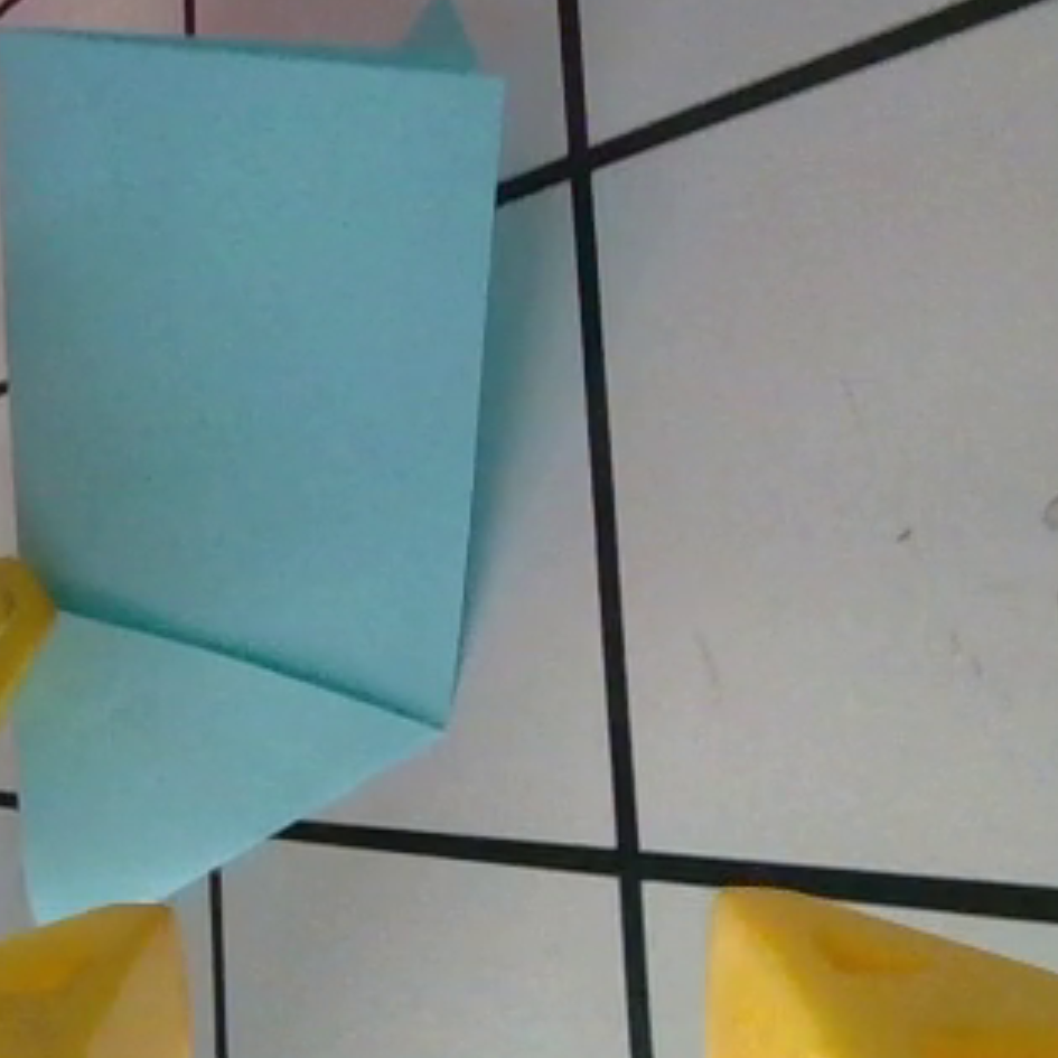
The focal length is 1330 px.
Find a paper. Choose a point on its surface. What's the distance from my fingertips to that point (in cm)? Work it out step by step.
Where the fingertips would meet: pixel (438, 967), depth ≈ 9.3 cm
Paper: pixel (250, 226), depth ≈ 20.1 cm
Ahead = object depth - fingertip depth = 20.1 - 9.3 = 10.8 cm
Right of the fingertips ≈ -2.6 cm
Down from the fingertips ≈ -7.2 cm
Total distance = √(ahead² + right² + down²) = √(10.8² + (-2.6)² + (-7.2)²) = 13.2 cm
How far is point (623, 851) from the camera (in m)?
0.183
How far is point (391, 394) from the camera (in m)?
0.202
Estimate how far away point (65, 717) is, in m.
0.243
